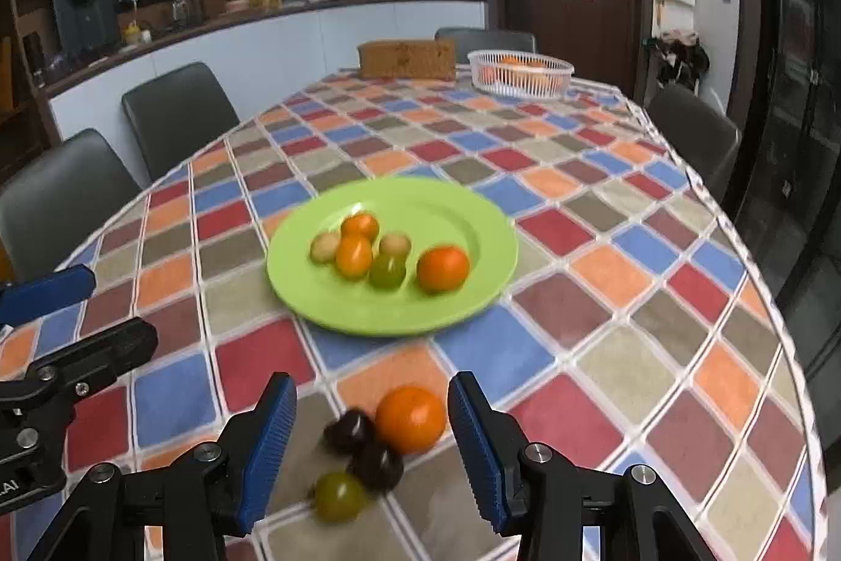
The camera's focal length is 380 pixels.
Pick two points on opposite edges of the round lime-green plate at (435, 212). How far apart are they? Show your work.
Real size ≈ 21.5 cm
Edge pixels: (267, 256), (517, 256)
Size in the image = 517 - 267 = 250 px
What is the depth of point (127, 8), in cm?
101.8
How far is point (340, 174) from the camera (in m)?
0.475
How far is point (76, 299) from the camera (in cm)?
14.6
